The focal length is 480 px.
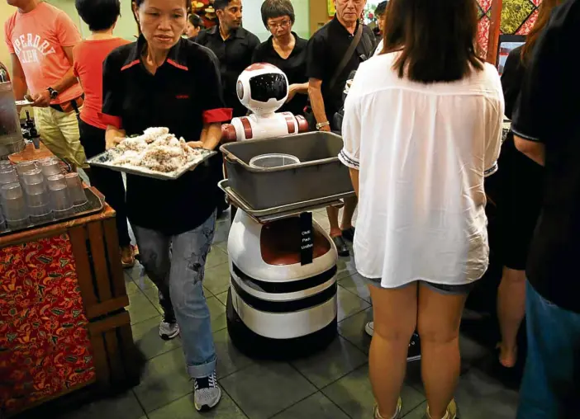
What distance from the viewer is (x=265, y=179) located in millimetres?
1772

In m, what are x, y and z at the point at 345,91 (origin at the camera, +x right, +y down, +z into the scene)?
(0.27, -0.57, 2.34)

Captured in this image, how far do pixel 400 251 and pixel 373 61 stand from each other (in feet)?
1.78

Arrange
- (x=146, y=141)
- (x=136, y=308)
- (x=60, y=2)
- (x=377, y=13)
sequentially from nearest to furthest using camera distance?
(x=146, y=141), (x=136, y=308), (x=377, y=13), (x=60, y=2)

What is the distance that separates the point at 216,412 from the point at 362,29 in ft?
7.65

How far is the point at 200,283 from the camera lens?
1.87m

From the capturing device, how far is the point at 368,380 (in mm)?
2047

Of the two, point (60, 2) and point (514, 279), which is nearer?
point (514, 279)

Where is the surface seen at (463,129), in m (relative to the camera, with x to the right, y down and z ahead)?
(0.47, -0.21, 1.30)

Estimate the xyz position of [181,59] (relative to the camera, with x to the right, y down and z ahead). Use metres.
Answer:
(-0.40, -0.55, 1.78)

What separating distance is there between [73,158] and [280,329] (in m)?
1.97

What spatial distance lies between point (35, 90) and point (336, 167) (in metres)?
2.19

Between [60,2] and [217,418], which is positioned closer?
[217,418]

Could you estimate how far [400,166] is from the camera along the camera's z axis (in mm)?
1335

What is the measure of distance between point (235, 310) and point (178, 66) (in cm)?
115

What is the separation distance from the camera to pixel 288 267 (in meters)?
2.04

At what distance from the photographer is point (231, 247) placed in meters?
2.17

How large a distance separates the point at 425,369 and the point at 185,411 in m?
0.95

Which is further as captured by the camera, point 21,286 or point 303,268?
point 303,268

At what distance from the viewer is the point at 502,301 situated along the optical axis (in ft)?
6.61

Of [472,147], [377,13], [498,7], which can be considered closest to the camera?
[472,147]

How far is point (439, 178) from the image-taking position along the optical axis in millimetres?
1339

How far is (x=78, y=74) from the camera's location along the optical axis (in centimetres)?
275
